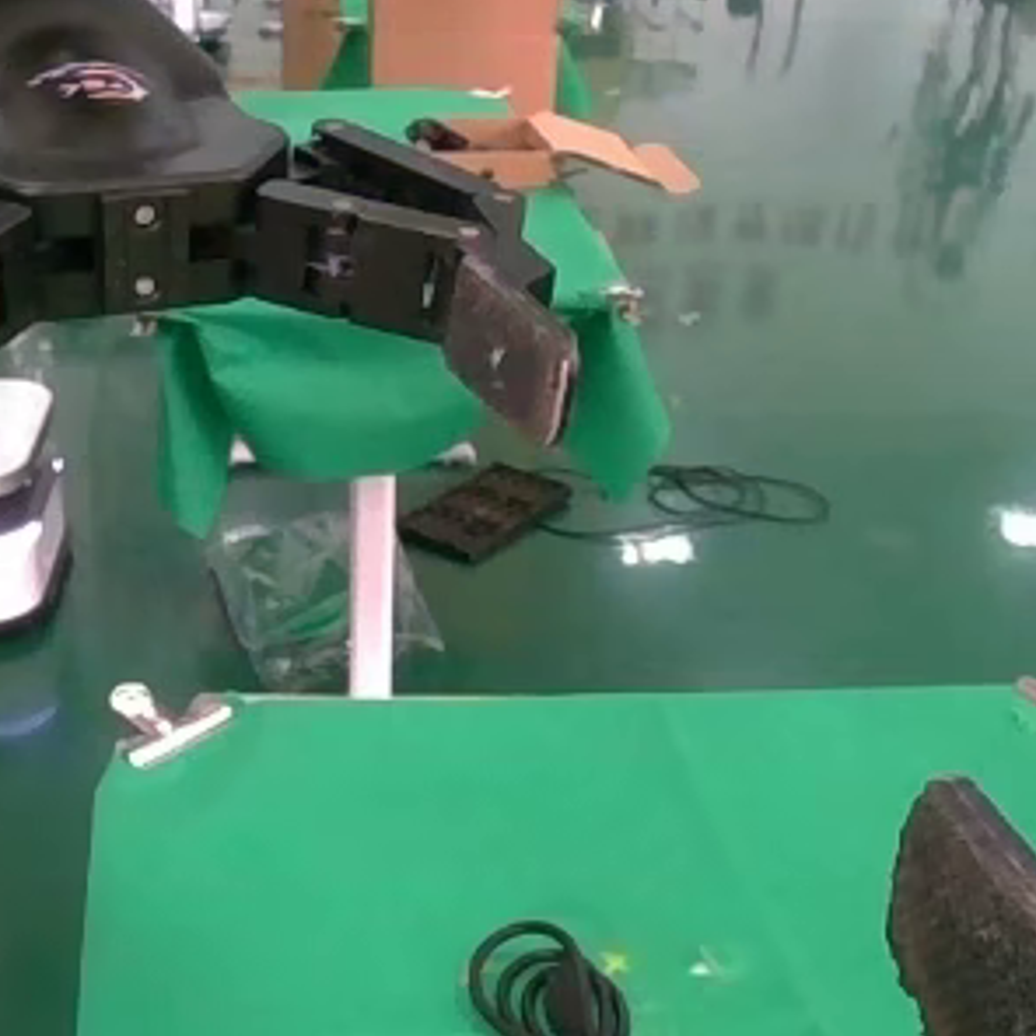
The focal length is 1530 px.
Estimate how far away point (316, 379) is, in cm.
174.9
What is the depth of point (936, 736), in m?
0.874
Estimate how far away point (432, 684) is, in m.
2.224
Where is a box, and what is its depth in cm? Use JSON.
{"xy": [463, 5], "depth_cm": 241.8}
